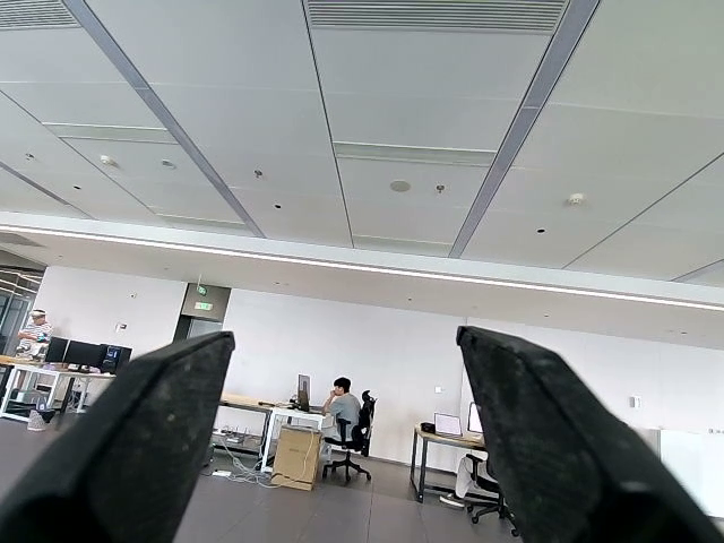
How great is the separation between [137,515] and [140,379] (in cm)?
2.3

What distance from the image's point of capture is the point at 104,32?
1.482 meters

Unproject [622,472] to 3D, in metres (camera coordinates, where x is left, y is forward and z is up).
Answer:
(-0.040, 0.052, -0.026)

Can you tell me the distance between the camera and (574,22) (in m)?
1.279

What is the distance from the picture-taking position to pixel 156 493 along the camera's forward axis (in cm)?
6.4

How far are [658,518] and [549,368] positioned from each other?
28mm

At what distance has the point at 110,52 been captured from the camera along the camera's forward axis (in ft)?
5.176

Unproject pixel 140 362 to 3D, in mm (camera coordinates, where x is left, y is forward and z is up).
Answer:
(43, 68, -12)

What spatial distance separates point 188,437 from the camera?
0.073 m

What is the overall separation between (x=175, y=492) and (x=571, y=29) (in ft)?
6.066

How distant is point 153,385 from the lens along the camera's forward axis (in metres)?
0.064

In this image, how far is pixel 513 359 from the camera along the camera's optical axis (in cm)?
7.4

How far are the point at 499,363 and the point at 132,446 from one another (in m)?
0.074

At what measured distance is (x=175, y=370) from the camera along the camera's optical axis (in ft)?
0.227

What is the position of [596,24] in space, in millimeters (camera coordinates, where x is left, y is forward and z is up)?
(-900, 1273, 1037)

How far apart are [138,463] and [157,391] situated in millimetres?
12

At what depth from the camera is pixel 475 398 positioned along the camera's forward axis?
8.8 cm

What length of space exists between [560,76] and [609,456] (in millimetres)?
1939
